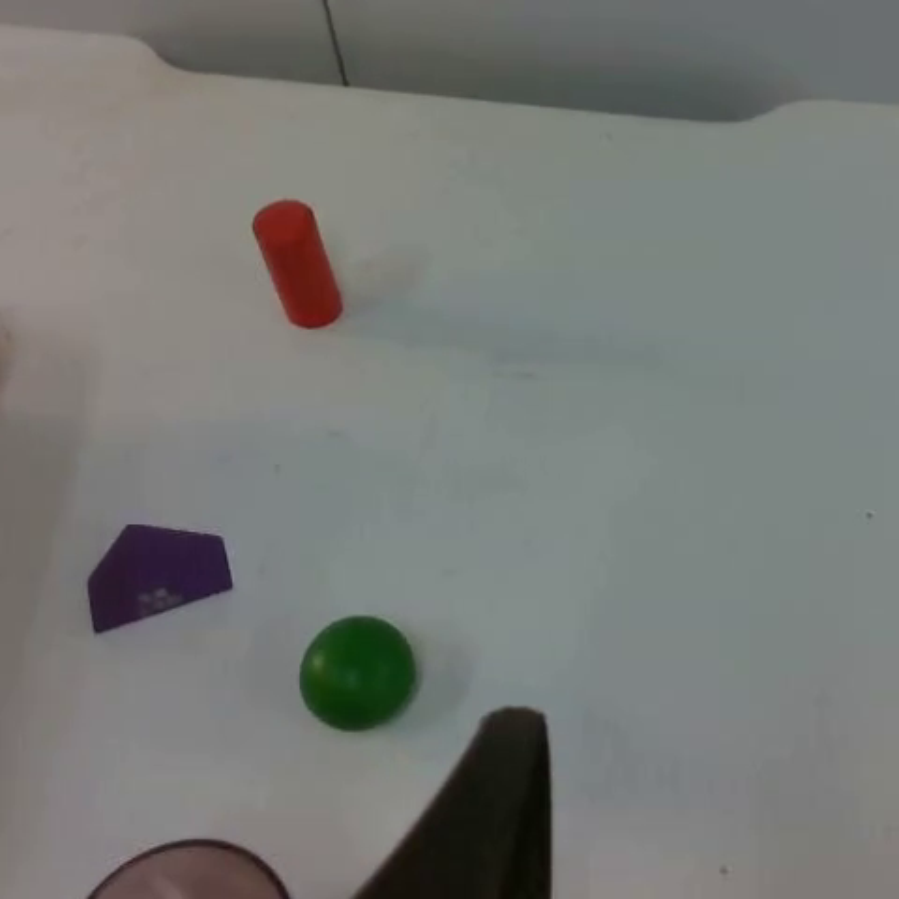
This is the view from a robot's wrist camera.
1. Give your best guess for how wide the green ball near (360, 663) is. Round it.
Roughly 4cm
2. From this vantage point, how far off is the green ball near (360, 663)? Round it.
Roughly 44cm
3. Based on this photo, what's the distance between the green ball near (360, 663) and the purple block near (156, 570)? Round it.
Roughly 13cm
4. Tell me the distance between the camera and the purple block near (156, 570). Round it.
Roughly 50cm
